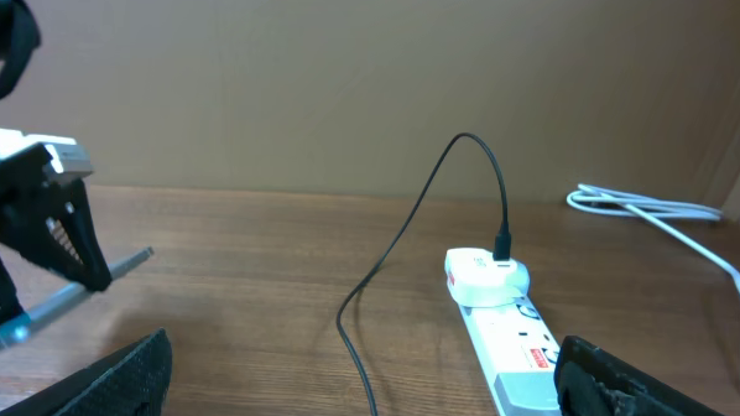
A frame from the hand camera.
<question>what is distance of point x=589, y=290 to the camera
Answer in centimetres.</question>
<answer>43.6 cm.</answer>
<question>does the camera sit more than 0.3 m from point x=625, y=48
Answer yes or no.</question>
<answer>Yes.</answer>
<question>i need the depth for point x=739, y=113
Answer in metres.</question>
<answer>0.573 m.</answer>
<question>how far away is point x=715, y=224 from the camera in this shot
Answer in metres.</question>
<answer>0.593 m.</answer>
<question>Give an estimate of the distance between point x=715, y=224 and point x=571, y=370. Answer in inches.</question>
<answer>27.0 in.</answer>
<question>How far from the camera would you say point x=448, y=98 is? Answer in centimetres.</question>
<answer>57.6 cm.</answer>
